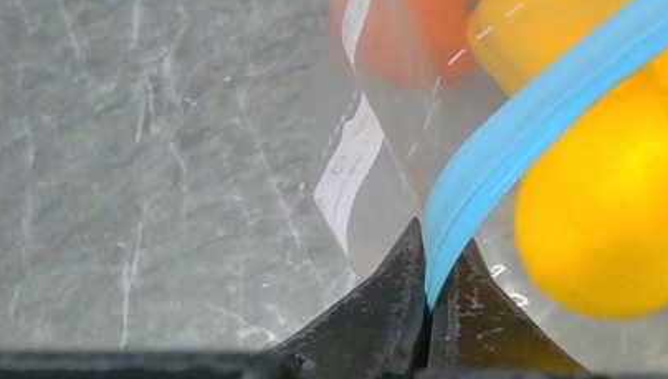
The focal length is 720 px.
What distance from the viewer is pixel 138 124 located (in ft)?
1.473

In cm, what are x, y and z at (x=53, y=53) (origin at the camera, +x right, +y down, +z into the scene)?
(-16.1, -8.1, 45.3)

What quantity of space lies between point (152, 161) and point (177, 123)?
0.028 metres

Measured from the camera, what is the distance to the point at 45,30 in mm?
452

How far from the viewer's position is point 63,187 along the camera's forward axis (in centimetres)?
46.4

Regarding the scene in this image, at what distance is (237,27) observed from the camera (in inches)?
16.83

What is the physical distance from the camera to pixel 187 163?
446mm

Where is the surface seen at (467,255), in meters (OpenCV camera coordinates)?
(0.022, 0.011, 0.116)

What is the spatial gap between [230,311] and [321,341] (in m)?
0.376

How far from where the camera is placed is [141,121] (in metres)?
0.448

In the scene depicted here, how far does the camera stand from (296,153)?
0.431m

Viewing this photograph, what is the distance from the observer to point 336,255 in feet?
1.426

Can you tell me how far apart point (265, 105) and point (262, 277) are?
0.337ft

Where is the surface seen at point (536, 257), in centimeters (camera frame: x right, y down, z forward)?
(6.5, 2.2, 22.2)

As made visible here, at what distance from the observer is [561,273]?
0.707 ft

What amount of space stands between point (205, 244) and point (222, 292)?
0.031 m

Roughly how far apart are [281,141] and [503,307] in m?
0.344
